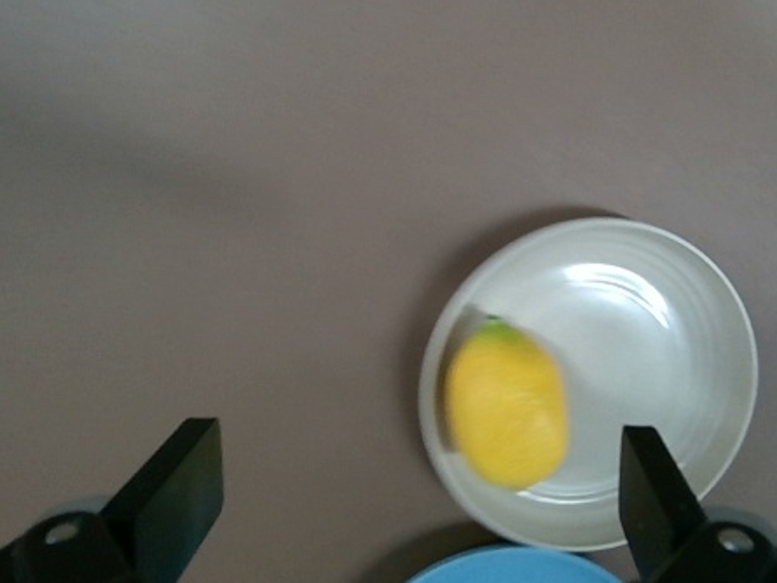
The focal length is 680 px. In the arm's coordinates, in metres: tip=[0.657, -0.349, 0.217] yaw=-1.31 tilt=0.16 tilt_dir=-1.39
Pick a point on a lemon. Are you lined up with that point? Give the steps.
Lemon: at (505, 407)
Spot straight below the gripper: (384, 273)
Offset right in the picture ~ 0.056 m
Offset up in the picture ~ -0.062 m
Picture right, in the arm's axes = (cos(yaw), sin(yaw)) = (cos(-1.31), sin(-1.31)) = (0.258, -0.966)
Picture up, in the arm's axes = (-sin(yaw), cos(yaw)) = (0.966, 0.258)
Move = offset right * picture right + offset up * picture up = 0.056 * (0.258, -0.966) + (-0.062) * (0.966, 0.258) = (-0.045, -0.070) m
Goal = tip + move = (0.657, -0.349) + (-0.045, -0.070) = (0.612, -0.419) m
Length of the move = sqrt((-0.045)**2 + (-0.070)**2) = 0.083 m
Lined up (within 0.02 m)? 0.083 >= 0.02, so no
